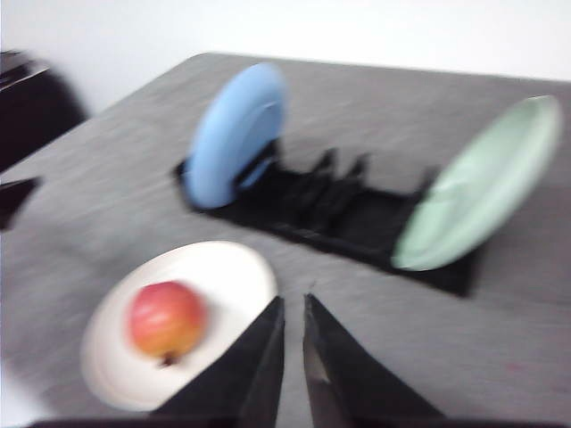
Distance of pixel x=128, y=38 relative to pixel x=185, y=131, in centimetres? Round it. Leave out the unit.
65
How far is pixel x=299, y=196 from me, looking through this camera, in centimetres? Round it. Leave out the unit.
50
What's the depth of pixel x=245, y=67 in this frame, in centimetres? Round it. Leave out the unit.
97
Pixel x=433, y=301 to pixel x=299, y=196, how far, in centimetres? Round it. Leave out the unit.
20
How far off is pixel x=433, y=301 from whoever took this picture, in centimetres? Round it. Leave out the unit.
42
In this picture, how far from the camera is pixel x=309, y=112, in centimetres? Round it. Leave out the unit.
76
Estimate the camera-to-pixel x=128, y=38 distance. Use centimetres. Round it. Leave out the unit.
124
